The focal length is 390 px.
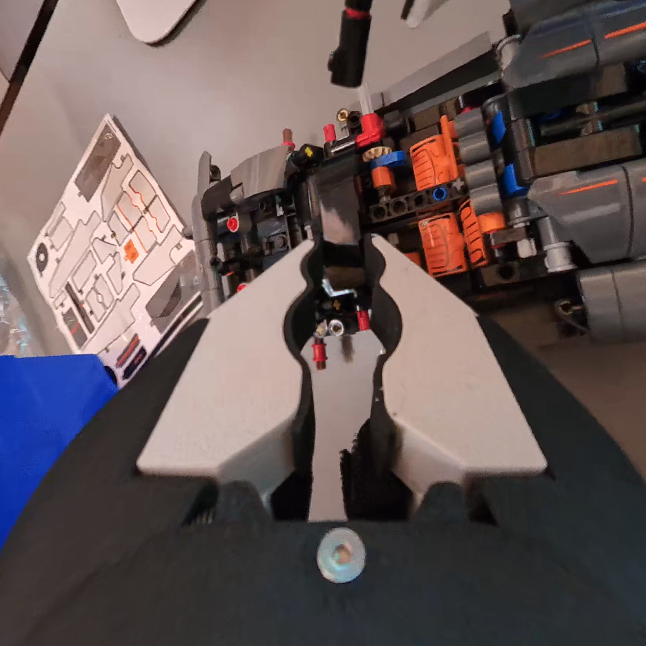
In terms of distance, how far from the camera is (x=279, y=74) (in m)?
0.205

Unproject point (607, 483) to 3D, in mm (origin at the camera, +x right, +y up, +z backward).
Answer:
(44, -24, -61)

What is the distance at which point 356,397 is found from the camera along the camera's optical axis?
0.202m

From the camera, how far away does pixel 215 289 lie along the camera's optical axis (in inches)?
7.46

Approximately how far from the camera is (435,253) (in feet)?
0.494

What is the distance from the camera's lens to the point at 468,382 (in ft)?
0.254

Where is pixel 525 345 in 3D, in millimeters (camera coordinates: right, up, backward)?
(84, -8, -159)

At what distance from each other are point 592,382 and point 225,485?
146mm

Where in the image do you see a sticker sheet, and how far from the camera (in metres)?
[113, 233], 0.286 metres

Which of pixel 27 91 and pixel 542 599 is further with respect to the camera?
pixel 27 91

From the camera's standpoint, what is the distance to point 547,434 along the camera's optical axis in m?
0.068

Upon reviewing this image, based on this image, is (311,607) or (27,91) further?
(27,91)

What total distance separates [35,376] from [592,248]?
0.296 meters

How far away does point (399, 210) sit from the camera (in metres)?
0.148

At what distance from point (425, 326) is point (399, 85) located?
12.8cm

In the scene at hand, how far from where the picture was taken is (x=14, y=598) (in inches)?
2.19

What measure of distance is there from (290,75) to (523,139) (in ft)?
0.506
